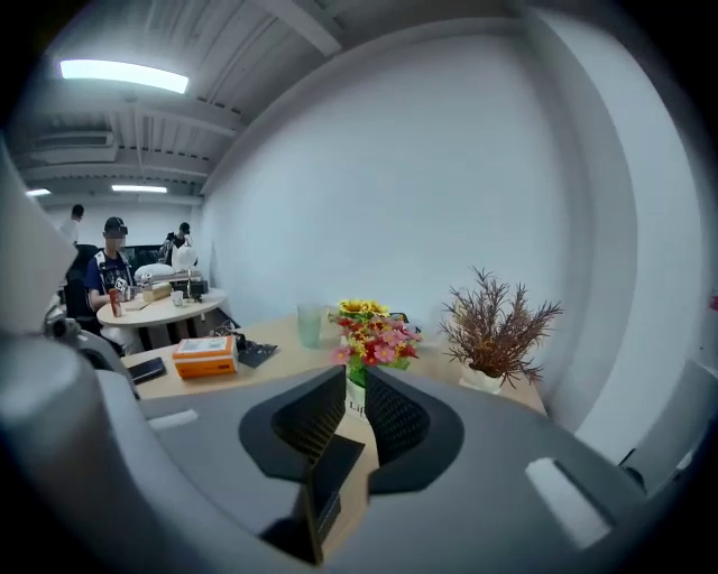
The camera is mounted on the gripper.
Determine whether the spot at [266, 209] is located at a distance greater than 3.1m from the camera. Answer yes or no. no
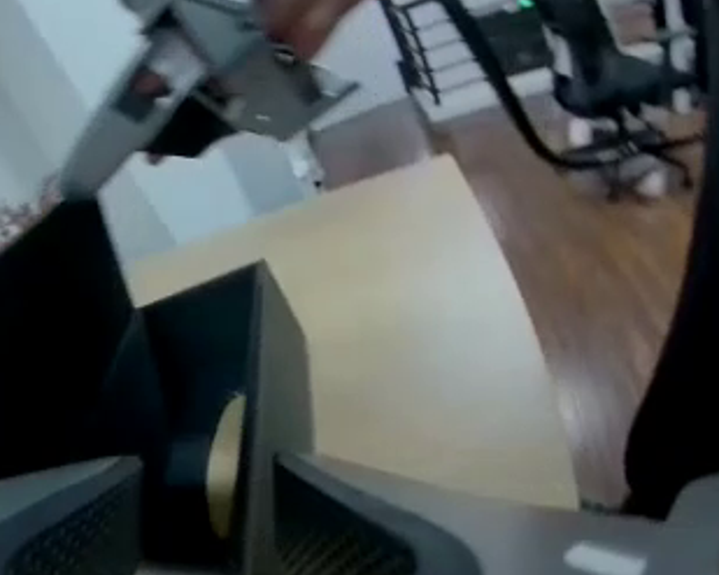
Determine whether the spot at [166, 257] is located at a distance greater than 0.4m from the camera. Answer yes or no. yes
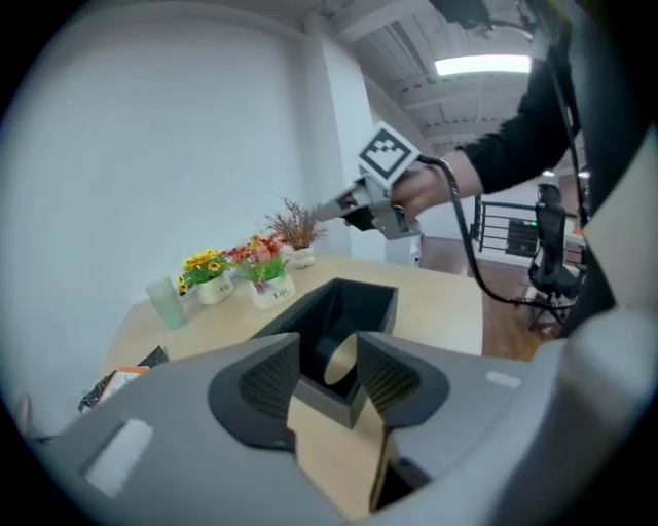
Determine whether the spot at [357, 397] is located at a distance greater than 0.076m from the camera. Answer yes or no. yes
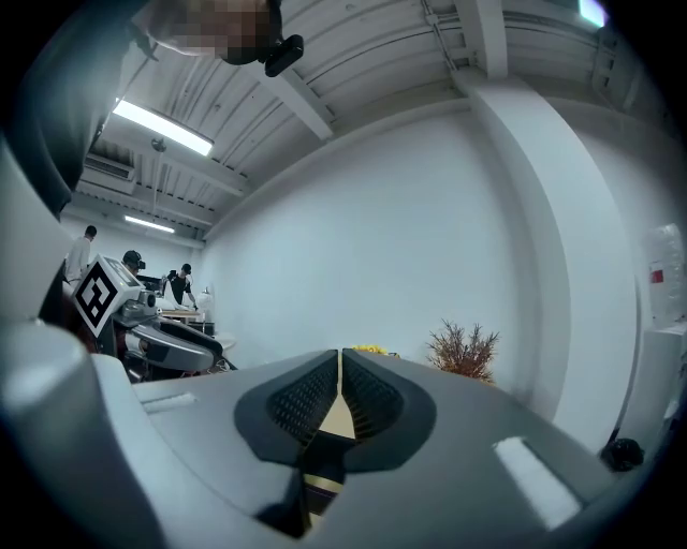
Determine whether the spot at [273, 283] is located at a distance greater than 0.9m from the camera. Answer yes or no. yes
